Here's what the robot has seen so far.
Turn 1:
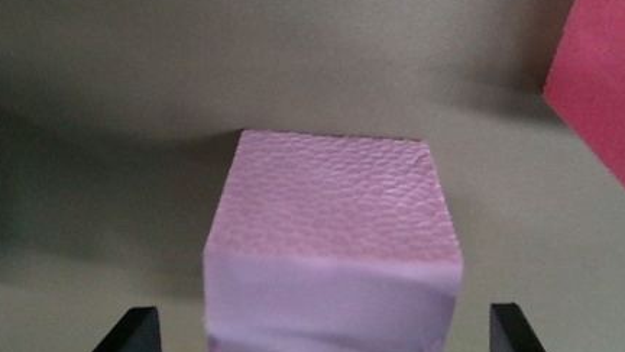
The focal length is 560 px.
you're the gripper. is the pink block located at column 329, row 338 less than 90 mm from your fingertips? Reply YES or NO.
YES

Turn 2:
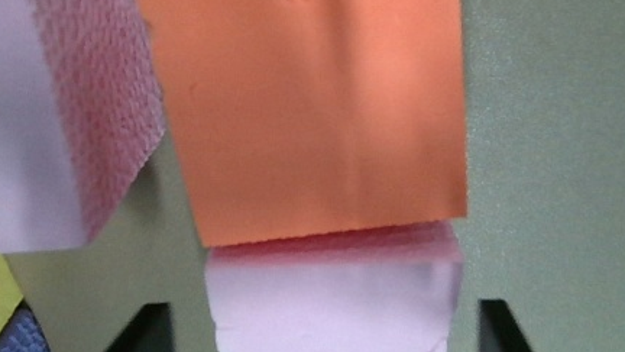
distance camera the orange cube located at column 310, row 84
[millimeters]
109 mm

